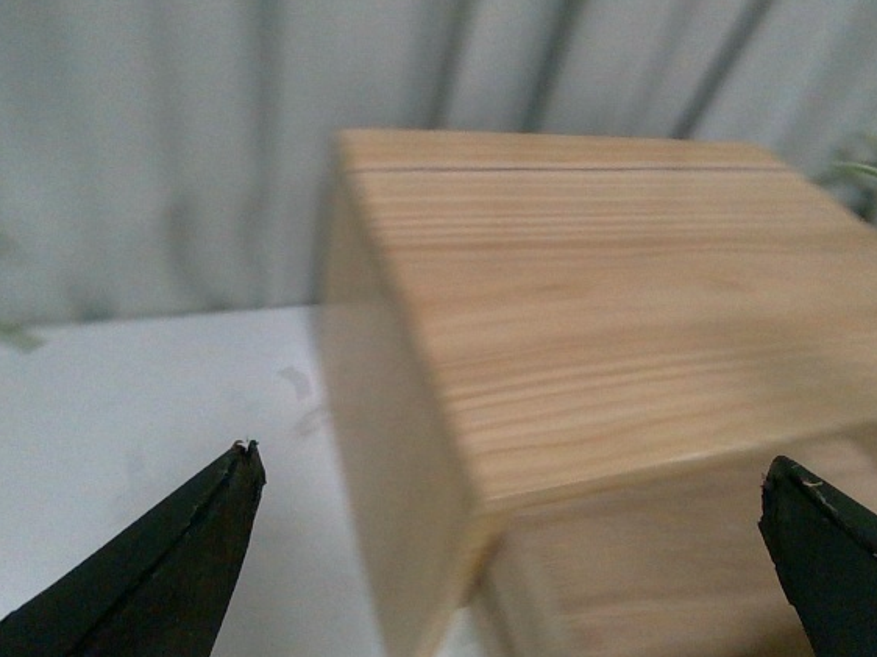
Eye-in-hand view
whats the distance to the drawer at x=635, y=584 from the gripper fingers
[1] 423 millimeters
[2] 753 millimeters
[3] 1339 millimeters
[4] 238 millimeters
Answer: 4
